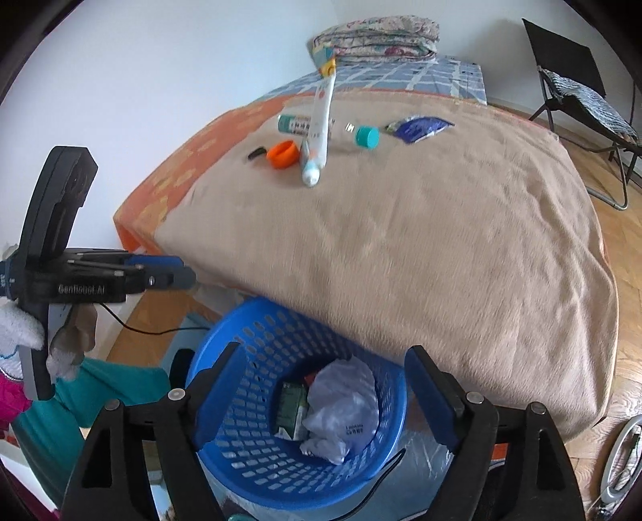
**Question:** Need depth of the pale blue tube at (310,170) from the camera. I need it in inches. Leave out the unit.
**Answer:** 10.7

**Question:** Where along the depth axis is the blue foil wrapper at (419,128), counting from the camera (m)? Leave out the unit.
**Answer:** 0.302

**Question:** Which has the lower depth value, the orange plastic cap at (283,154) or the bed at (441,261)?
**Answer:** bed

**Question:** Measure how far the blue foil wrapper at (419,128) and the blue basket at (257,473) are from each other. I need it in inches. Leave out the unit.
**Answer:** 20.6

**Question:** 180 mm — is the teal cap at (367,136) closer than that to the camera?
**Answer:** No.

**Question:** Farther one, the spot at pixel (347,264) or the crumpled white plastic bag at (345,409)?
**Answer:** crumpled white plastic bag at (345,409)

